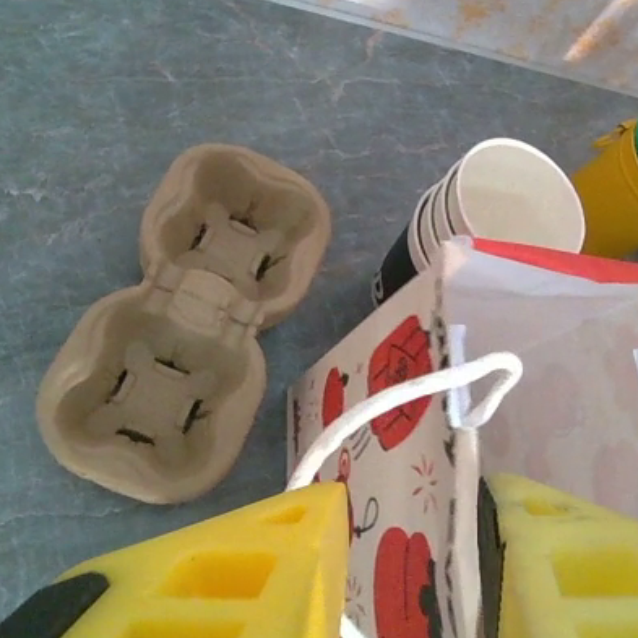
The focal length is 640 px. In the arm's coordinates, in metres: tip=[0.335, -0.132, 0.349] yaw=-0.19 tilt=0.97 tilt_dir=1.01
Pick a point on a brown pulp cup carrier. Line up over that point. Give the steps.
Brown pulp cup carrier: at (185, 320)
Going straight down, the gripper lands at: (154, 553)
Error right in the image ≈ -0.008 m, after correcting for the viewing angle (in raw pixels, the point is right of the landing spot)
Error up in the image ≈ 0.119 m
Image right, in the arm's axes = (cos(yaw), sin(yaw)) = (cos(-0.19), sin(-0.19)) = (0.982, -0.189)
Image up, in the arm's axes = (-sin(yaw), cos(yaw)) = (0.189, 0.982)
Move = error right × image right + error up × image up = -0.008 × (0.982, -0.189) + 0.119 × (0.189, 0.982) = (0.015, 0.118) m
Target = tip + move = (0.335, -0.132) + (0.015, 0.118) = (0.350, -0.014) m
Distance to move = √(0.015² + 0.118²) = 0.119 m
Lined up to begin with (within 0.02 m)? 0.119 ≥ 0.02, so no
